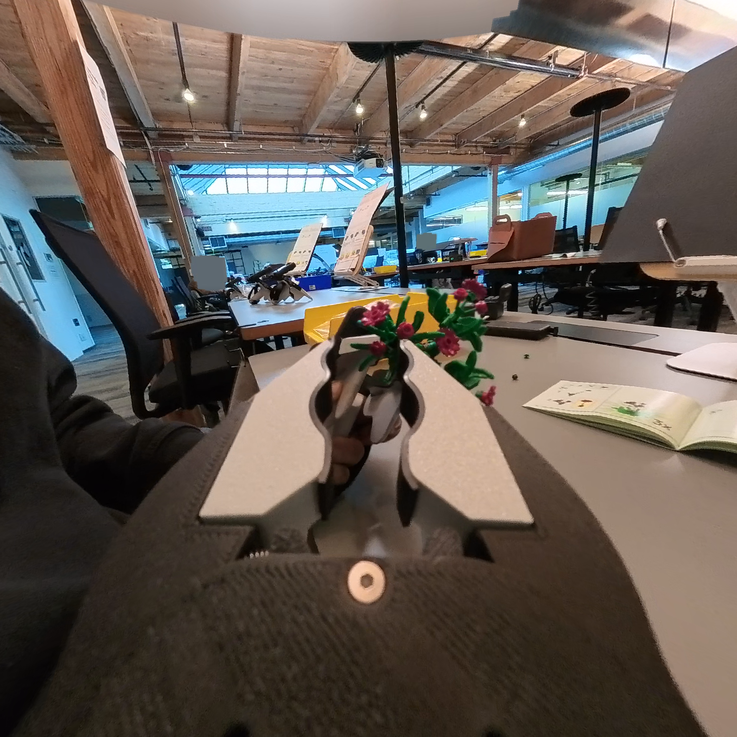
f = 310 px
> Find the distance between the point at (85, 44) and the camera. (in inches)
The camera is 125.6 in from the point at (85, 44).
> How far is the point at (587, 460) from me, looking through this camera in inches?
It's roughly 10.7 in from the lens.
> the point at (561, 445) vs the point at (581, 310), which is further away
The point at (581, 310) is further.
